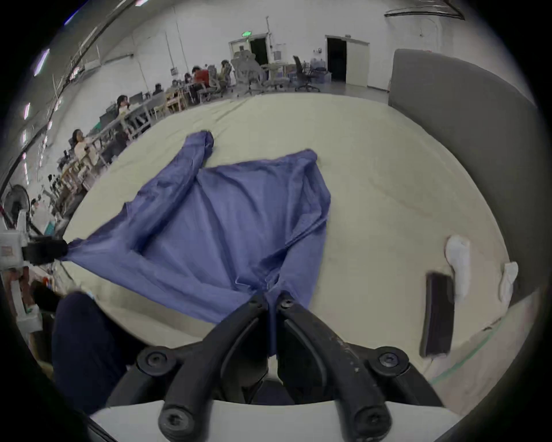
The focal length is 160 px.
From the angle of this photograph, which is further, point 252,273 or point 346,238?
point 346,238

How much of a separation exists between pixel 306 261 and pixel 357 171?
0.284 meters

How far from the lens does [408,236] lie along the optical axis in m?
0.243

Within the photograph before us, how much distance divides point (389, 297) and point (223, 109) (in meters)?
1.120

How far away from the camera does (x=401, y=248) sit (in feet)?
0.764

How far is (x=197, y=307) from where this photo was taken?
0.199 metres

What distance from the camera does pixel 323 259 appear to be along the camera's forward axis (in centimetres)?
23.6

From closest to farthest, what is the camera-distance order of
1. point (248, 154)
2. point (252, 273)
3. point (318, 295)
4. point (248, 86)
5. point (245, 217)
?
point (252, 273) < point (318, 295) < point (245, 217) < point (248, 154) < point (248, 86)

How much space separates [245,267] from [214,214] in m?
0.160

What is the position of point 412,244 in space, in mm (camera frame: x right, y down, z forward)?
(254, 43, 233)

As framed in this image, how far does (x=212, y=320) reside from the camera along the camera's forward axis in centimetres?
19.3

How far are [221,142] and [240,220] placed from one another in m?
0.374

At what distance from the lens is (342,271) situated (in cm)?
22.7

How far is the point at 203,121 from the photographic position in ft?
2.334

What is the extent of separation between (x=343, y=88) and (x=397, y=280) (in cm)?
591.3

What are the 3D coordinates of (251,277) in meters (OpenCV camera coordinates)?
(-0.026, 0.060, 0.166)

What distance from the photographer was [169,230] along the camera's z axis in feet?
0.947

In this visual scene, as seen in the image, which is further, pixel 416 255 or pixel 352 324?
pixel 416 255

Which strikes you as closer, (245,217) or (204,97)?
(245,217)

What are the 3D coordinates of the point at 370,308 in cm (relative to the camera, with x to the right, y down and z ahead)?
(13.6, 12.5, 19.0)

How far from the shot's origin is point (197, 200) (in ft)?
1.061

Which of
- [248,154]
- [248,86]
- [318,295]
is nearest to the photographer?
[318,295]

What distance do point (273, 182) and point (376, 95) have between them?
6.063 m
